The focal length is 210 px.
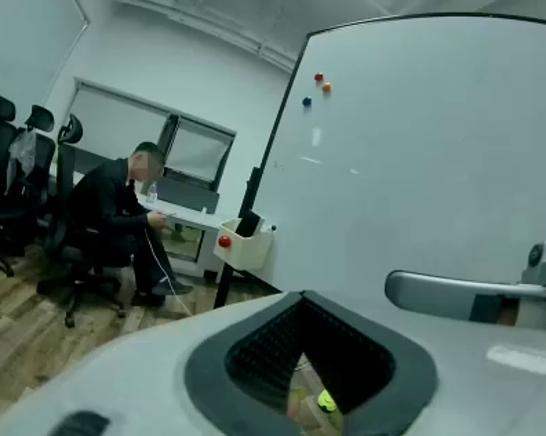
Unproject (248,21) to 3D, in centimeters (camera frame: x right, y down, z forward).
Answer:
(-36.7, -245.5, 197.4)

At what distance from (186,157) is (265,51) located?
5.318 ft

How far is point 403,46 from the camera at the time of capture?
1.236 feet

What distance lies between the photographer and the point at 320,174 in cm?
49.7

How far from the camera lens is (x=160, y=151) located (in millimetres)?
1308

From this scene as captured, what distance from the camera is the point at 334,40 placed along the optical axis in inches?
20.75

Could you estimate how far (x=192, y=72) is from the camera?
208.6cm

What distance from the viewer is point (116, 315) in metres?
1.243

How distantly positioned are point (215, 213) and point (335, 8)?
109.63 inches

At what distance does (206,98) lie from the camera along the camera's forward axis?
2208 mm

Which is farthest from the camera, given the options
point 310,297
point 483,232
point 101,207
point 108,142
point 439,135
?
point 108,142

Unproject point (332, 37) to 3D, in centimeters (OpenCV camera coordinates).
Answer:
(19.2, -60.4, 53.3)

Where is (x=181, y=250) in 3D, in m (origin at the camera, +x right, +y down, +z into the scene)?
(-1.249, 0.454, 2.770)

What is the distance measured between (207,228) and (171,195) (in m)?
0.745

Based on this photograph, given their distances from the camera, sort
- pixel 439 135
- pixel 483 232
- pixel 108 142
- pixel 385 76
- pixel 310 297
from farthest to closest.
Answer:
pixel 108 142
pixel 385 76
pixel 439 135
pixel 483 232
pixel 310 297

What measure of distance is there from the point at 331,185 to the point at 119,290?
1876 mm

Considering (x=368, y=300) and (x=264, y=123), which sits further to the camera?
(x=264, y=123)

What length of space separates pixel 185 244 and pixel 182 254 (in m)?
0.364

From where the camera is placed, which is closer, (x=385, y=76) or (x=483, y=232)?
(x=483, y=232)

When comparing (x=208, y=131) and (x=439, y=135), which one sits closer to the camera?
(x=439, y=135)

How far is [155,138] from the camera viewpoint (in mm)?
2215

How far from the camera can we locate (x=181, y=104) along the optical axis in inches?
84.03

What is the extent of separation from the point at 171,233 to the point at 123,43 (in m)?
2.627
